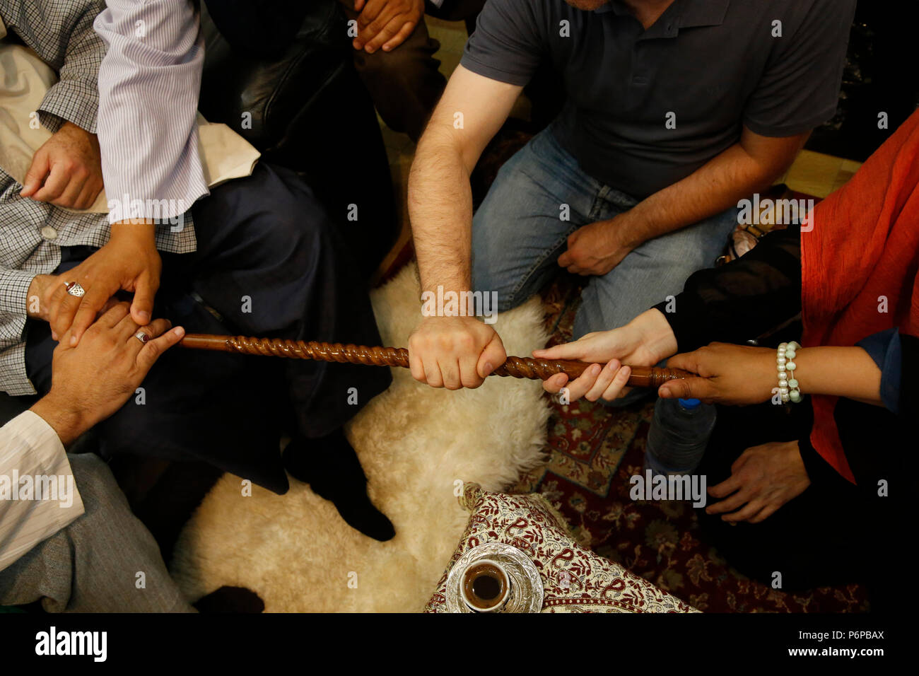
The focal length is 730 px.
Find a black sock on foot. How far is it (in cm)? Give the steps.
Position in the image: (337, 481)
Endpoints: (297, 437), (391, 539)
Size in the image = sqrt((391 - 297)**2 + (539 - 437)**2) = 139 px
Physical size ~ 25.7 cm
Depth = focal length * physical size / size in the image = 730 * 25.7 / 139 = 135.0 cm
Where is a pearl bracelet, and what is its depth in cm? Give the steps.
Position in the image: (784, 370)
Endpoints: (786, 343), (789, 400)
Size in the image = sqrt((789 - 786)**2 + (400 - 343)**2) = 57 px
Physical size ~ 7.8 cm
Depth = focal length * physical size / size in the image = 730 * 7.8 / 57 = 99.9 cm
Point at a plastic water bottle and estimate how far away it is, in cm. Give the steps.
Position in the image: (678, 436)
Endpoints: (658, 474), (698, 399)
Size in the image = sqrt((698 - 658)**2 + (474 - 399)**2) = 85 px
Physical size ~ 14.9 cm
Depth = focal length * physical size / size in the image = 730 * 14.9 / 85 = 128.0 cm
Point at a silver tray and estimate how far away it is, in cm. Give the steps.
Position in the image: (514, 569)
Endpoints: (447, 575), (541, 582)
Size in the image = sqrt((541 - 447)**2 + (582 - 575)**2) = 94 px
Physical size ~ 12.6 cm
Depth = focal length * physical size / size in the image = 730 * 12.6 / 94 = 97.9 cm
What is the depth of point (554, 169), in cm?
143.7
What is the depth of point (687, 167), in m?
1.277
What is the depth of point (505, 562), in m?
0.989
